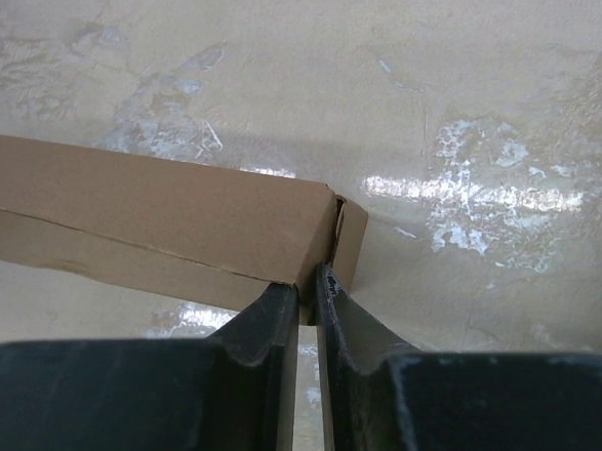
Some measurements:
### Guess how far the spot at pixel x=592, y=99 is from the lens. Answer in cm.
20.9

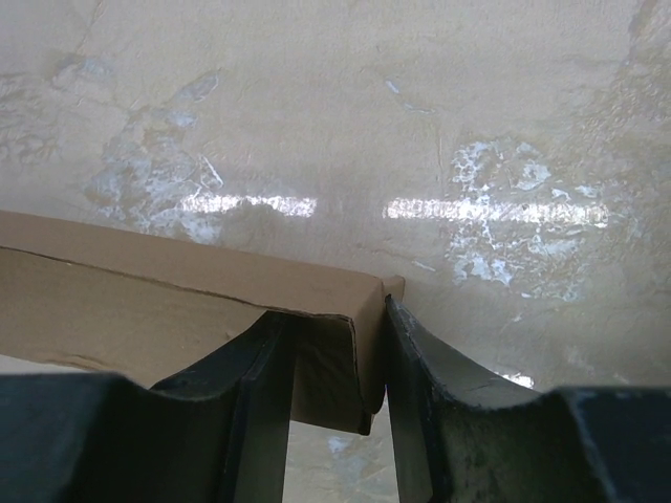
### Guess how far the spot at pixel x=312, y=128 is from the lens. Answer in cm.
23.4

